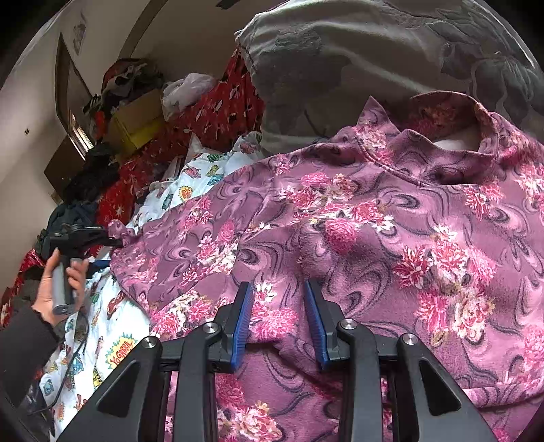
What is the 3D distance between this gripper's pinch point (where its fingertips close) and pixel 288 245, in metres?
0.029

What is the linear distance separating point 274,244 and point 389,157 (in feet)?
0.362

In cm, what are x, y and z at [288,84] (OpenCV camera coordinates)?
(1.6, -17.5, 20.2)

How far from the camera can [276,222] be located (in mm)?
164

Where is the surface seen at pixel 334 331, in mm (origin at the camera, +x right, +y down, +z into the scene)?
(23, 39, 73)

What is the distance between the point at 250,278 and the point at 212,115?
1.547 ft

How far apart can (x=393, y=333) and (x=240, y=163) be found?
1.049ft

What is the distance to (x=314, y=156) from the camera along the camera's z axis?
0.182m

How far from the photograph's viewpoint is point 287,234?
13.9 centimetres

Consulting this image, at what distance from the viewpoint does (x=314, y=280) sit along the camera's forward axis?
4.26 inches

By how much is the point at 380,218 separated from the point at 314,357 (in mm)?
84

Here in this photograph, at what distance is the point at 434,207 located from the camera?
9.7 cm

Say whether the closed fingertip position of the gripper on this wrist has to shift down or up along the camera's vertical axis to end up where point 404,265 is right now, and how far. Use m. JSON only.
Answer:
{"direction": "up", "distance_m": 0.020}

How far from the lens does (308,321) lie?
9.3 centimetres

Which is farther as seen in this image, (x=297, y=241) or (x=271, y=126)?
(x=271, y=126)

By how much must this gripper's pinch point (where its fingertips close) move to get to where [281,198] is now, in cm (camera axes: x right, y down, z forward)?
(0.4, -6.5, 4.4)

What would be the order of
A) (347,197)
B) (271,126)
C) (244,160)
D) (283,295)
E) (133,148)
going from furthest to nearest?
(133,148) > (244,160) > (271,126) > (347,197) > (283,295)

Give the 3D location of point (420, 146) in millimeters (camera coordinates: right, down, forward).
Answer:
(108, -63, 117)

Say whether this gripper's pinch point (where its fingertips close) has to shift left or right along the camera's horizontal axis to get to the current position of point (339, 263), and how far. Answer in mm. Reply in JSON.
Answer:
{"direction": "right", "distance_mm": 34}

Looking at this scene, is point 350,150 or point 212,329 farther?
point 350,150

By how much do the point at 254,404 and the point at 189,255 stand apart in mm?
152

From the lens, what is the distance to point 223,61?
1.623ft

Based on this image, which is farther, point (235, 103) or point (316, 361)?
point (235, 103)

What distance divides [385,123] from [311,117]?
88mm

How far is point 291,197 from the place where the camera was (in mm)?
169

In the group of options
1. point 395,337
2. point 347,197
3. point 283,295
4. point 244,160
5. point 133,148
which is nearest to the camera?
point 395,337

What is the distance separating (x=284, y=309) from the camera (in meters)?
0.105
